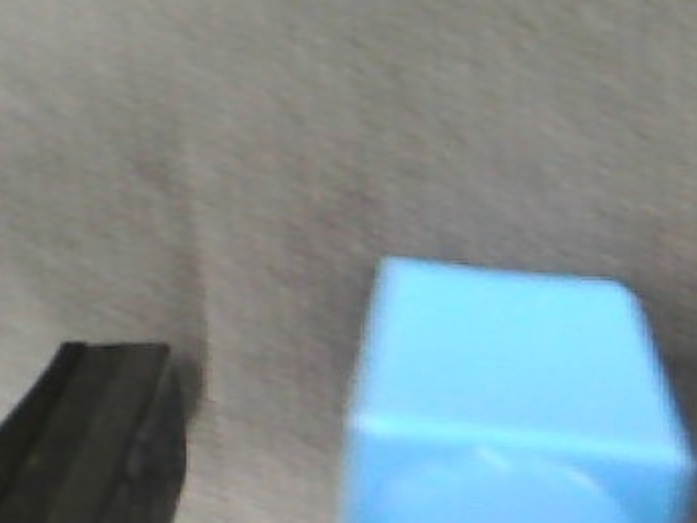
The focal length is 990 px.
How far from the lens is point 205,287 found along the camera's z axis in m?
0.13

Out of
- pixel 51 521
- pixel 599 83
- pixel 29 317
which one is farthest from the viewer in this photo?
pixel 29 317

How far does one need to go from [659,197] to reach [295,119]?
0.04 meters

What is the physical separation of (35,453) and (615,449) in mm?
55

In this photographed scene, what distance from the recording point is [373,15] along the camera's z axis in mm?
112

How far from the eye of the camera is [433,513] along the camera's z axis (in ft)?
0.30

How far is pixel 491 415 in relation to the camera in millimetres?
94

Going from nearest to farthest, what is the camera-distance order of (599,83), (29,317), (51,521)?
(51,521) < (599,83) < (29,317)

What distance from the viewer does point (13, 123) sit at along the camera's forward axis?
4.89 inches

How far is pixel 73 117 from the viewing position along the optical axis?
12.2 cm

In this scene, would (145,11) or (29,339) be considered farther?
(29,339)

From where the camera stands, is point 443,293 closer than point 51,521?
No

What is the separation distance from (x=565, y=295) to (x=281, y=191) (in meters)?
0.04

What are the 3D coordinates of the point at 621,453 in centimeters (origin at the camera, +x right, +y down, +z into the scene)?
(2.5, 1.7, 9.0)

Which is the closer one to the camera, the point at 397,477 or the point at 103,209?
the point at 397,477

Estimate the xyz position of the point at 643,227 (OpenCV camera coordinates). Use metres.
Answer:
(0.036, -0.004, 0.119)

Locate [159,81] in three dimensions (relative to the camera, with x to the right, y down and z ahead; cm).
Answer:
(-2.2, -2.1, 11.9)

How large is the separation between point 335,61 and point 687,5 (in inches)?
1.62

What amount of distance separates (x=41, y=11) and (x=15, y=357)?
0.05 m

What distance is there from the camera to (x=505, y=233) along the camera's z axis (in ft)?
0.40

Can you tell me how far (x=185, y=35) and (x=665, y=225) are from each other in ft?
0.20

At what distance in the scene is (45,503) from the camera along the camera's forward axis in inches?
3.74

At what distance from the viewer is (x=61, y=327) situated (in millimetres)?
134
